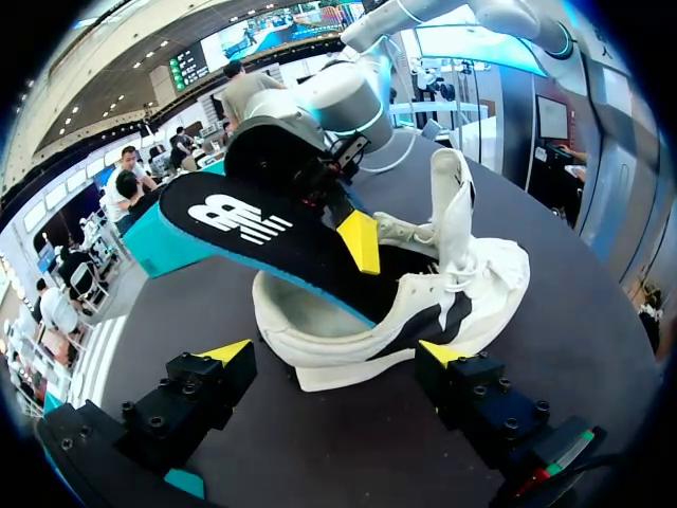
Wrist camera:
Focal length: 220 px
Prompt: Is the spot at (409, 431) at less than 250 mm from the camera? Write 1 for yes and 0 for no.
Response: 1

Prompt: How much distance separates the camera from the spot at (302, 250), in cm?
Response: I'd estimate 12.7 cm.

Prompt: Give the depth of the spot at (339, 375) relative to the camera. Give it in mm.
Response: It's 186 mm away.

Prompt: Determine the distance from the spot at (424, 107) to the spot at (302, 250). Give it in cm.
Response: Roughly 239.8 cm in a straight line.

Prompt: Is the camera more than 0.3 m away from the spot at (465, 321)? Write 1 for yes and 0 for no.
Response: 0

